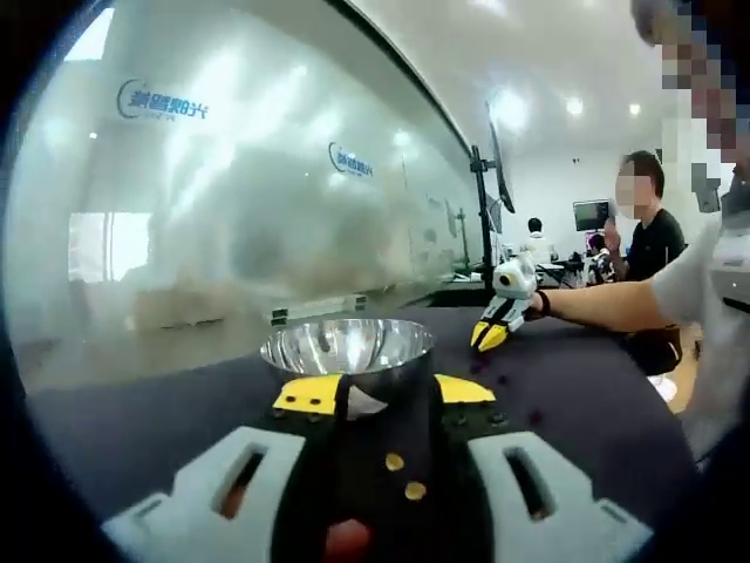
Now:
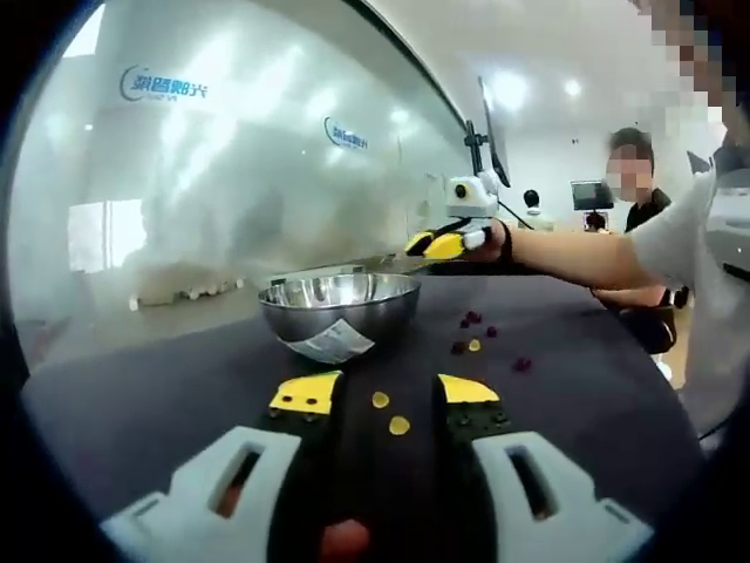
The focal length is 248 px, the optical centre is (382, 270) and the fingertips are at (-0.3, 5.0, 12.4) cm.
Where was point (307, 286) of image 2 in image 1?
[312, 334]
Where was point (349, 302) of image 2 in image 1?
[357, 354]
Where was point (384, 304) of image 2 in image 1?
[398, 369]
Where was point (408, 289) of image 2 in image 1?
[423, 347]
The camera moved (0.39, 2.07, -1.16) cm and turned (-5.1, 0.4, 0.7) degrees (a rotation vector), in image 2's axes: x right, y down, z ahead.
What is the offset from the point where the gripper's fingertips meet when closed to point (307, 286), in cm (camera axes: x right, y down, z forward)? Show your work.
Match in image 1: (312, 334)
Lens distortion: too large to triangulate
Estimated depth ≈ 35.9 cm
Right of the camera ≈ -11.2 cm
Down from the camera ≈ 2.4 cm
Offset = (right, down, depth) - fingertips = (-11.2, 2.4, 35.9) - (-0.3, 5.0, 12.4) = (-10.9, -2.6, 23.5) cm
Would closing now pinch that exact spot? no
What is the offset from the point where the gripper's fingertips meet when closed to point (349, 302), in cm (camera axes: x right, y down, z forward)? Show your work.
Match in image 1: (357, 354)
Lens distortion: too large to triangulate
Estimated depth ≈ 35.7 cm
Right of the camera = (x - centre x) × depth / focal length = (349 - 382) × 35.7 / 248 = -4.8 cm
Down from the camera = (y - centre y) × depth / focal length = (302 - 270) × 35.7 / 248 = 4.6 cm
Offset = (right, down, depth) - fingertips = (-4.8, 4.6, 35.7) - (-0.3, 5.0, 12.4) = (-4.5, -0.4, 23.3) cm
Would closing now pinch that exact spot? no
